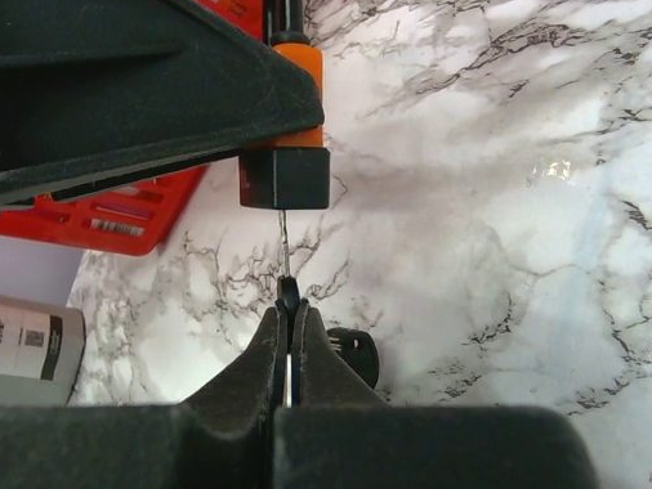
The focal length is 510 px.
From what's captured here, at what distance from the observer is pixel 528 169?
6.42 inches

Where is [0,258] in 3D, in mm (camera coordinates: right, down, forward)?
(-341, 14, 519)

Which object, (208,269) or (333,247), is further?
(208,269)

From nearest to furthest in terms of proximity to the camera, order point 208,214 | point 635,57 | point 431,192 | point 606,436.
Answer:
1. point 606,436
2. point 635,57
3. point 431,192
4. point 208,214

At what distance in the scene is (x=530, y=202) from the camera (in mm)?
159

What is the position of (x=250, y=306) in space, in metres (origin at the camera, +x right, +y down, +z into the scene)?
(-0.039, 0.032, 0.260)

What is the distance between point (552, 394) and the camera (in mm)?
137

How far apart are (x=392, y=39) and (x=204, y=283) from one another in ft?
0.568

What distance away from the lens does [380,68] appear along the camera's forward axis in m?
0.239

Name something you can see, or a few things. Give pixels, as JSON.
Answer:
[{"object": "key", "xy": [286, 282]}]

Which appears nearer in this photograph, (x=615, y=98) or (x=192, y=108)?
(x=192, y=108)

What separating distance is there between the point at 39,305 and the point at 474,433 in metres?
0.494

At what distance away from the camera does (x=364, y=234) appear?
212 mm

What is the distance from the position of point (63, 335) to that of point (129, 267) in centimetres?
9.2

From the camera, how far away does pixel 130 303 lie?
0.388 m

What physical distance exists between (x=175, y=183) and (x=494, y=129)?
231 mm

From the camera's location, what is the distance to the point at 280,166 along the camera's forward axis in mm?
126

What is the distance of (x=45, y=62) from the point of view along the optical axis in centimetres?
9.8
